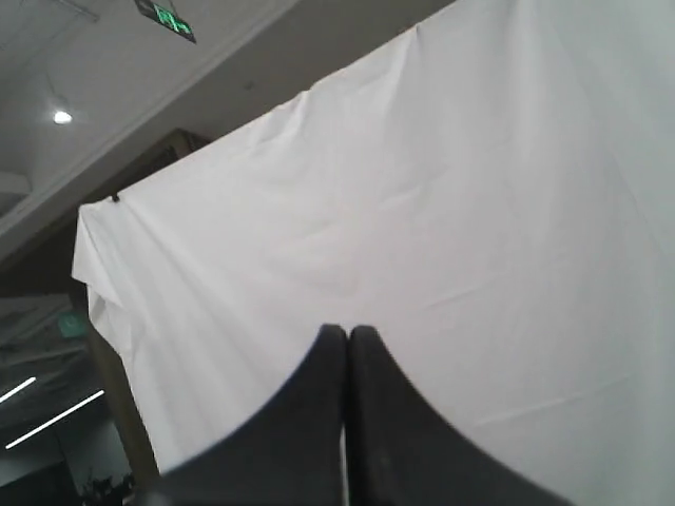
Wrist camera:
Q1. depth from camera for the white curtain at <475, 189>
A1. 1038 millimeters

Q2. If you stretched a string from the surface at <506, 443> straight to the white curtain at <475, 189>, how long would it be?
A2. 502 millimeters

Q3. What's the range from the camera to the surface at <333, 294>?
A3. 1121 millimeters

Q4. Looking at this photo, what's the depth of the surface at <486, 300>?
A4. 1040 millimeters

